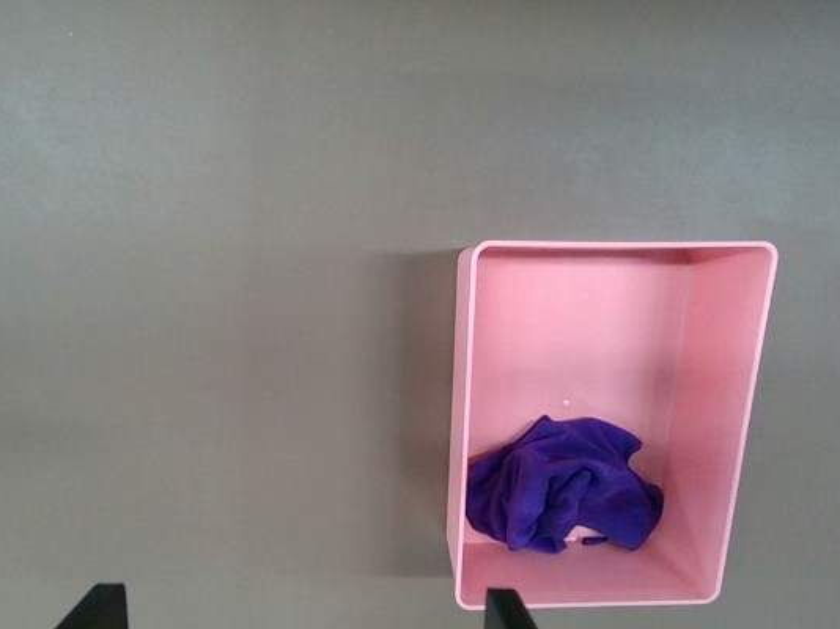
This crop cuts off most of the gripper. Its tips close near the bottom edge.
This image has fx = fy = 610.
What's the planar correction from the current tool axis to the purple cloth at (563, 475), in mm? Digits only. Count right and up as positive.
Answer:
(209, -74)
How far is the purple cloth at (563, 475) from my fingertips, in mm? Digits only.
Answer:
447
